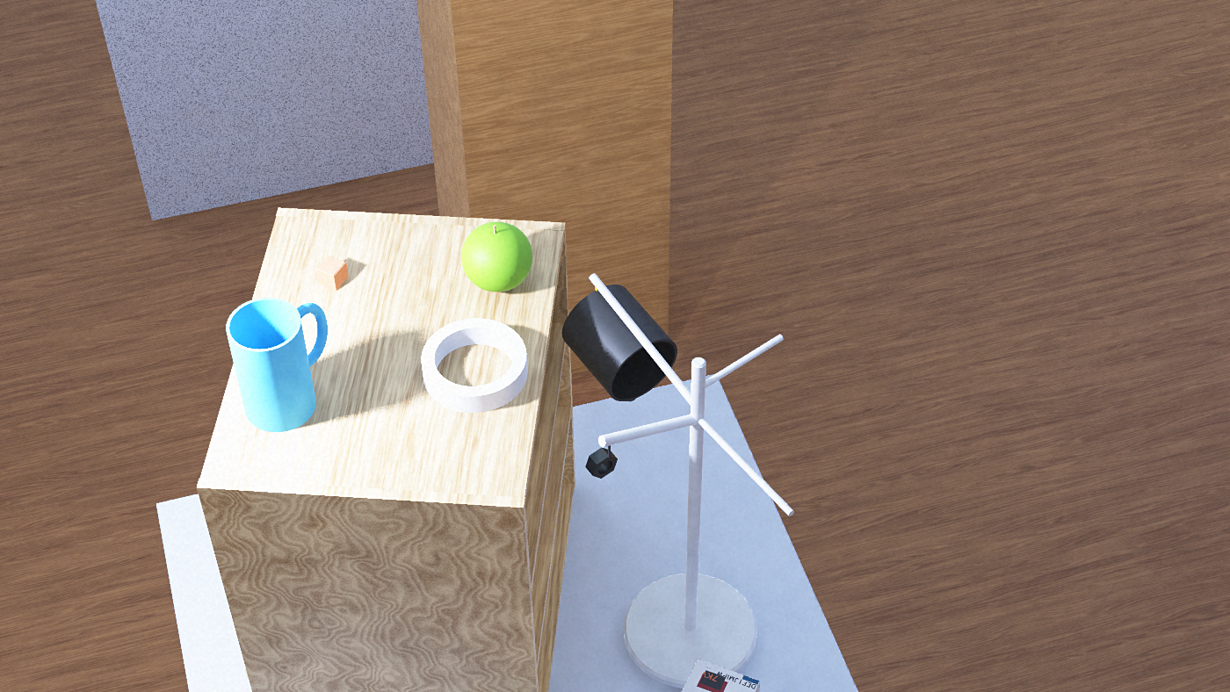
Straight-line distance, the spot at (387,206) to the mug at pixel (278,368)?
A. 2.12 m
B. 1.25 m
A
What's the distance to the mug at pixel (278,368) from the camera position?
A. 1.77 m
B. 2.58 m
A
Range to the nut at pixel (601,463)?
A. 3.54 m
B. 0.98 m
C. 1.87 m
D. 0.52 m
C
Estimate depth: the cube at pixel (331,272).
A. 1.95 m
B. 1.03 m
A
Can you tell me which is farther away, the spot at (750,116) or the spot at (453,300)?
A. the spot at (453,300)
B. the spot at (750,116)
B
